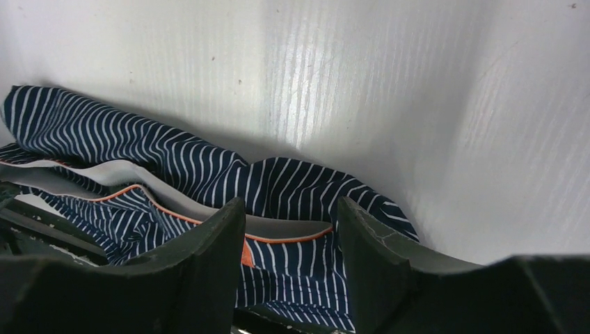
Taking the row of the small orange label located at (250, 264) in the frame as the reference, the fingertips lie above it.
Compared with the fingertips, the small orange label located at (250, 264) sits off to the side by 1 inch left.
